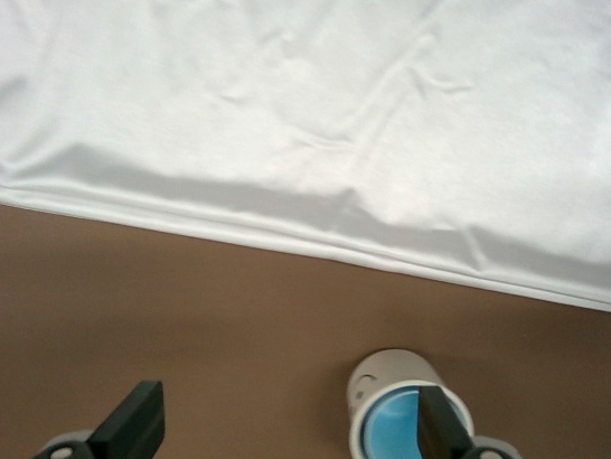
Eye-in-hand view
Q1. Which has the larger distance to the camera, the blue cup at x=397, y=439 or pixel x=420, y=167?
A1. pixel x=420, y=167

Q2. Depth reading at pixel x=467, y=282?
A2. 39.4 cm

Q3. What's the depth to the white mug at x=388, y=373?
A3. 35.4 cm

